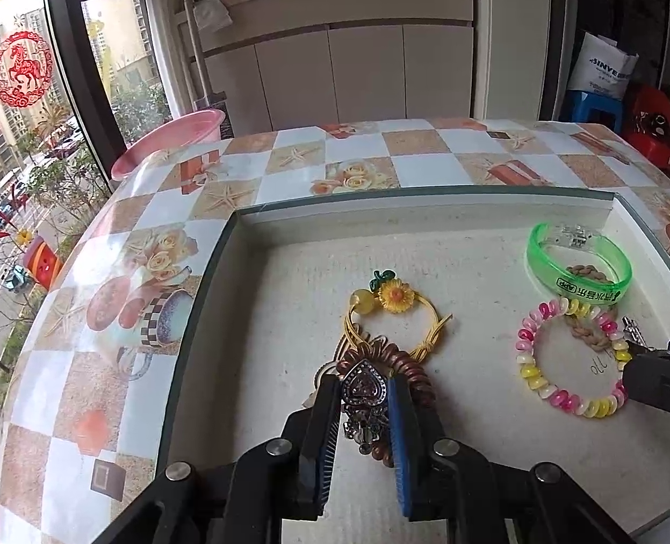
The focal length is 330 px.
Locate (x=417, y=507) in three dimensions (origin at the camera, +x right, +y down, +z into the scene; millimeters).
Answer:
(18, 53, 59)

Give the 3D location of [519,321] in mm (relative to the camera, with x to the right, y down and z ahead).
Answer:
(100, 26, 159)

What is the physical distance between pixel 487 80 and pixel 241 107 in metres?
1.005

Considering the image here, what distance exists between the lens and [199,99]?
1.190 meters

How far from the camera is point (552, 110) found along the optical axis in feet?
3.549

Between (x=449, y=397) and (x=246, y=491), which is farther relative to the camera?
(x=449, y=397)

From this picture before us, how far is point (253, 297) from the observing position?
0.203m

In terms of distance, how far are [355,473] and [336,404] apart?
4.8cm

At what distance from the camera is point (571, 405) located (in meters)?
0.115

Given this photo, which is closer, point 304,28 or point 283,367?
point 283,367

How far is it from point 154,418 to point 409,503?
15.2cm

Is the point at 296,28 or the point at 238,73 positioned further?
the point at 238,73

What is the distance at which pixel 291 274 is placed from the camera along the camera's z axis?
0.212 meters

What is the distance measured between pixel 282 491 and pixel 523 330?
13.4 centimetres

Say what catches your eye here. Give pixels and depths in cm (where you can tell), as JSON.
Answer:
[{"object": "white tray", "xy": [416, 201], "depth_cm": 20.8}, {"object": "pink basin", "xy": [174, 139], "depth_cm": 98.9}, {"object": "yellow sunflower bracelet", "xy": [397, 297]}, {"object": "green translucent bangle", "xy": [593, 289]}, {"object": "heart charm", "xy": [362, 383], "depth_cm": 13.0}, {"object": "pink-yellow spiral tie", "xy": [526, 346]}]

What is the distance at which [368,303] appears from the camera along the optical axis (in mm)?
175

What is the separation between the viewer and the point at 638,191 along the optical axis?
235 millimetres

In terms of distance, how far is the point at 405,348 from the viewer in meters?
0.160
